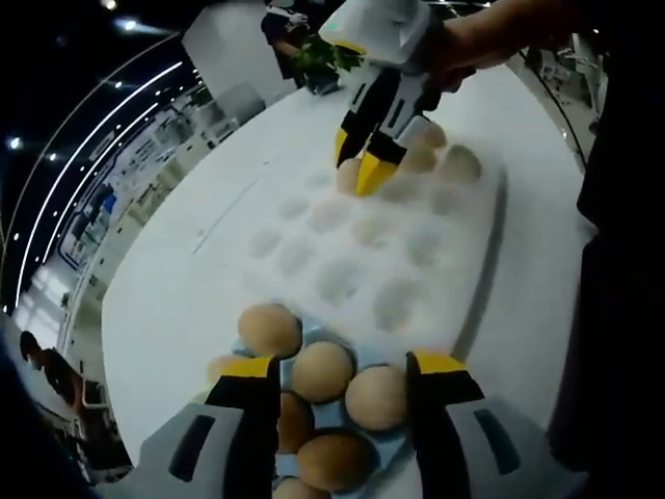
Q1. For this image, determine the depth of the spot at pixel (x=209, y=139).
A1. Roughly 2.08 metres

Q2. Please tell me the depth of the egg tray at pixel (x=363, y=250) as seen from the camera.
A2. Roughly 0.18 metres

Q3. camera to the spot at pixel (x=342, y=174) distance pls
A3. Roughly 0.22 metres

Q4. Tell which is farther away: the spot at pixel (x=459, y=267) or the spot at pixel (x=239, y=197).
A4. The spot at pixel (x=239, y=197)

Q5. camera to the spot at pixel (x=242, y=281) distance pls
A5. Roughly 0.25 metres

Q6. Which is closer to where the photo was taken from, the spot at pixel (x=368, y=131) or the spot at pixel (x=258, y=330)?
A6. The spot at pixel (x=258, y=330)

